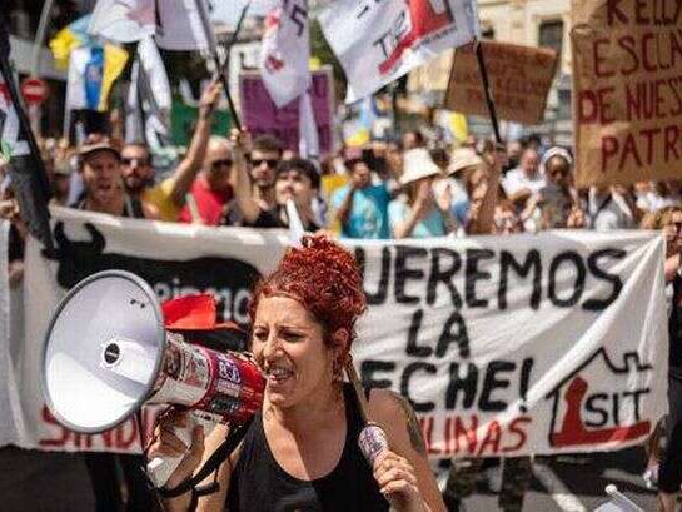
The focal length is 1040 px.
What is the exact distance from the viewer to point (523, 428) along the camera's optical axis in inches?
181

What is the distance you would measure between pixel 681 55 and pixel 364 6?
149 cm

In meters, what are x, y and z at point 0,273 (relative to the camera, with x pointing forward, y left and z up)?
(4.37, 1.43, -0.07)

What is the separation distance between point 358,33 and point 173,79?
82.4ft

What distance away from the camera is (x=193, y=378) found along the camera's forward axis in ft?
6.25

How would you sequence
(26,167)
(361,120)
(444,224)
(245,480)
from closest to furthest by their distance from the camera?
(245,480), (26,167), (444,224), (361,120)

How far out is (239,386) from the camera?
2.07m

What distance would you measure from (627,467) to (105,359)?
4482 millimetres

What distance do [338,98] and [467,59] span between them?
2657 centimetres

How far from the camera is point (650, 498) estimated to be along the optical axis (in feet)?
17.1

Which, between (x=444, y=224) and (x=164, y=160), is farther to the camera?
(x=164, y=160)

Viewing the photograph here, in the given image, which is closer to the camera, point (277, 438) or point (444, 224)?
point (277, 438)

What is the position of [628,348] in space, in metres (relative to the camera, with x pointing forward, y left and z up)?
(4.61, -1.28, -0.41)

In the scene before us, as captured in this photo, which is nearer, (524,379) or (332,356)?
(332,356)

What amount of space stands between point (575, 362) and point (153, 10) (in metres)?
2.57

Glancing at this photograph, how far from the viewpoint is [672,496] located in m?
4.49

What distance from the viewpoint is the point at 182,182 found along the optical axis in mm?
5069

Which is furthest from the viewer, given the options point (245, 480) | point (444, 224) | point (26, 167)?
point (444, 224)

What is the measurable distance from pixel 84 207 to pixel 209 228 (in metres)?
0.63

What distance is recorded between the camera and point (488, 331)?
4.59m

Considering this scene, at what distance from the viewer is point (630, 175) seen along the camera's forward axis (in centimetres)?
470

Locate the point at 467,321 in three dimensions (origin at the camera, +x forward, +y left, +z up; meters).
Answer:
(4.60, -0.56, -0.29)

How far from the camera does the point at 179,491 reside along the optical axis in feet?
6.66
